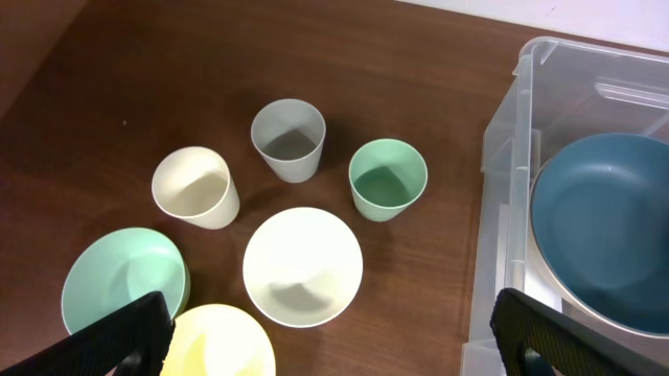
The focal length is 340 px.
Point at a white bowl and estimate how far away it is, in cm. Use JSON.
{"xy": [303, 257], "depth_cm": 38.7}
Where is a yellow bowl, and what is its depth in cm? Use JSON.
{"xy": [220, 346], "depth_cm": 35.4}
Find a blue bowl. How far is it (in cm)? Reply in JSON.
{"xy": [600, 198], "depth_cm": 40.3}
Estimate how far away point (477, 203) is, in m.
0.417
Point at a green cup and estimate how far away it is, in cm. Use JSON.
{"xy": [389, 167], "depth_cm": 39.8}
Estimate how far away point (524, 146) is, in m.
0.291
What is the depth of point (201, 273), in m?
0.385
